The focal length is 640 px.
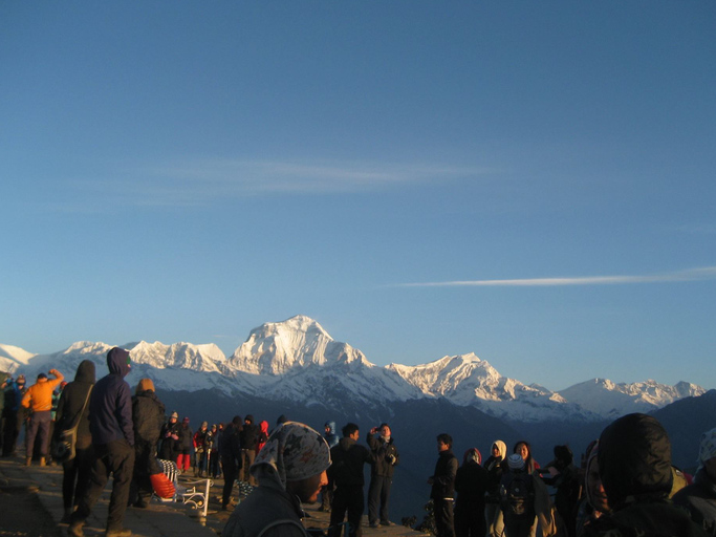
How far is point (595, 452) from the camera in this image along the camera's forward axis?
3478 millimetres

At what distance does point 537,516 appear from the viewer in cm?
776

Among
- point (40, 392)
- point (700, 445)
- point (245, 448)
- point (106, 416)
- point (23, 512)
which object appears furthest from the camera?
point (245, 448)

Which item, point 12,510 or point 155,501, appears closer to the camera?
point 12,510

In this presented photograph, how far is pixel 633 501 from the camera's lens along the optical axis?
7.69 feet

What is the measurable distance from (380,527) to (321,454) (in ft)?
34.8

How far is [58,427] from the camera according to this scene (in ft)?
27.6

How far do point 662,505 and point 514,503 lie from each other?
6330 mm

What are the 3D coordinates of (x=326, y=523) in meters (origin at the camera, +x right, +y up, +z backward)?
(-0.59, -4.81, -12.13)

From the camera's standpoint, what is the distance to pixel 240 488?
37.0 ft

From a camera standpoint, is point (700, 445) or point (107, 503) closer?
point (700, 445)

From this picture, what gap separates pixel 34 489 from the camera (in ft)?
34.4

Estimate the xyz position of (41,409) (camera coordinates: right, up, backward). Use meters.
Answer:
(-6.38, -2.84, -13.15)

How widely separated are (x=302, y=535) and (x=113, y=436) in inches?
197

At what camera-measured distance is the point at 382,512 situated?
13334 mm

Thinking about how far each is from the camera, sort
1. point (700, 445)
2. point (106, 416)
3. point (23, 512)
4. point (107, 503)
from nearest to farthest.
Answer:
point (700, 445) < point (106, 416) < point (23, 512) < point (107, 503)

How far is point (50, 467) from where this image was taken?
568 inches

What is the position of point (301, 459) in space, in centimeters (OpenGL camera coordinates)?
(-27, -91, -307)

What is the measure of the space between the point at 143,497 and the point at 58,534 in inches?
105

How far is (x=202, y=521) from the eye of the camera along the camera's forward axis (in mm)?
9392

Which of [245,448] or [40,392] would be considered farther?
[245,448]

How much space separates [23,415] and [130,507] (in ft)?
21.0

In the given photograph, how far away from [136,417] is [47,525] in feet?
5.46
